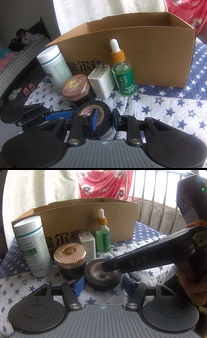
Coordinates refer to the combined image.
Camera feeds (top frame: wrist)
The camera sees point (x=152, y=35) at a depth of 11.8 cm.
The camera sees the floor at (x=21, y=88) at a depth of 141.9 cm.
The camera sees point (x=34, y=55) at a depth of 162.2 cm.
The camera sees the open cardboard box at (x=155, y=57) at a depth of 14.1 cm.
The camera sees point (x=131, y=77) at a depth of 16.0 cm.
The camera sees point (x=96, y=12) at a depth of 57.2 cm.
